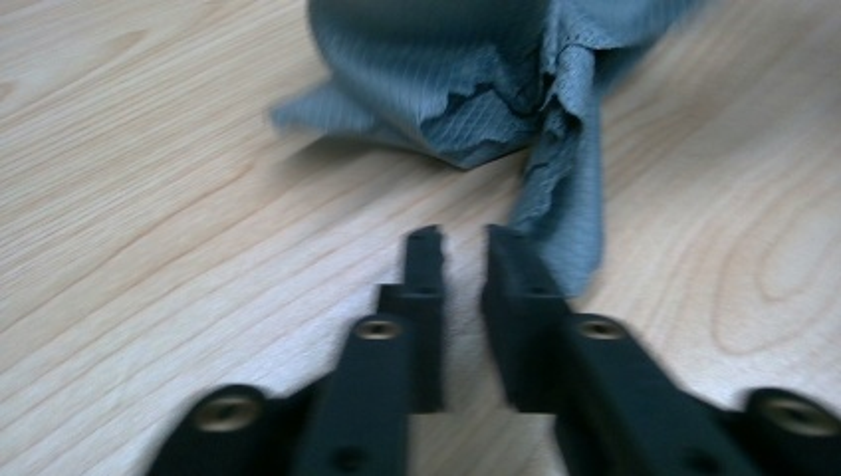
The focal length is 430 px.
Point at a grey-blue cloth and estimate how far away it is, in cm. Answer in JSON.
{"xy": [471, 80], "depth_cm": 12.3}
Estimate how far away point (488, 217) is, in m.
0.123
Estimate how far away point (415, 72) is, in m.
0.120
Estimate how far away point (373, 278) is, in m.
0.114
